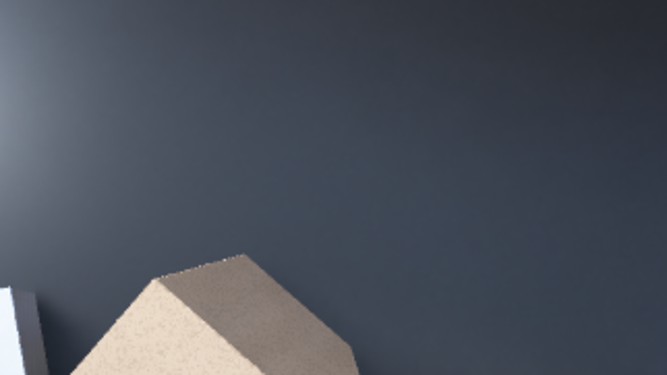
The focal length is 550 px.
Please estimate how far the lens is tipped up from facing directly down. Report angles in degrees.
20°
